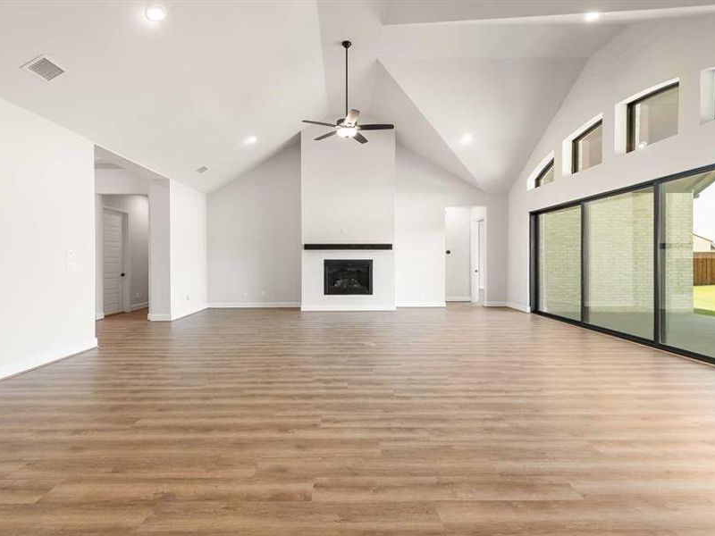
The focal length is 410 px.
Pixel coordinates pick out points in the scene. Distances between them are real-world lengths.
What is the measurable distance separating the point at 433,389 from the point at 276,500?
192 cm

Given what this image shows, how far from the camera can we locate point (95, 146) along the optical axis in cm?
534

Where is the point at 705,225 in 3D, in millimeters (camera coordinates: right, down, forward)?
(3810, -464, 4609)

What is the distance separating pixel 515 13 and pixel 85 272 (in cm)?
577

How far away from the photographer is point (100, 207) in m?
8.04

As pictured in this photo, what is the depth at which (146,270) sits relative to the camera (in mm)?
9659

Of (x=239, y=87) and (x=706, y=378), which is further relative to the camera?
(x=239, y=87)

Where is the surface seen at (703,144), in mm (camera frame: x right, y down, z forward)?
(3675, -1315, 4469)

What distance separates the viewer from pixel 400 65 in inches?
257

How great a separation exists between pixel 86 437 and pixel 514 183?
9088 millimetres

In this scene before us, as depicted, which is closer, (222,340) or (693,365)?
(693,365)

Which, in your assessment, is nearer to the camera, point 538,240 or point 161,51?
point 161,51

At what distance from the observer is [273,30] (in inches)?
189

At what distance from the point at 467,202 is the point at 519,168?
138 centimetres

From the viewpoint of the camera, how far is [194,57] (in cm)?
454

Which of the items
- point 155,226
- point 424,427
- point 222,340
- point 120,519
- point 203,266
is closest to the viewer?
point 120,519

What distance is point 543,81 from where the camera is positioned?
22.1ft

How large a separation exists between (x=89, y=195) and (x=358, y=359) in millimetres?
3981

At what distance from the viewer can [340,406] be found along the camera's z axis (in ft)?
9.97

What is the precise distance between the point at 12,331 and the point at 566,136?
26.8 ft

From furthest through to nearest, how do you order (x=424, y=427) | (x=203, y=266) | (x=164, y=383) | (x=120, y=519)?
1. (x=203, y=266)
2. (x=164, y=383)
3. (x=424, y=427)
4. (x=120, y=519)

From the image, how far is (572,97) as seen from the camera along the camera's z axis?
6869 mm

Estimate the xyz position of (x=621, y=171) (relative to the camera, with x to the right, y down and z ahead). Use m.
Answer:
(3.62, -1.32, 5.75)
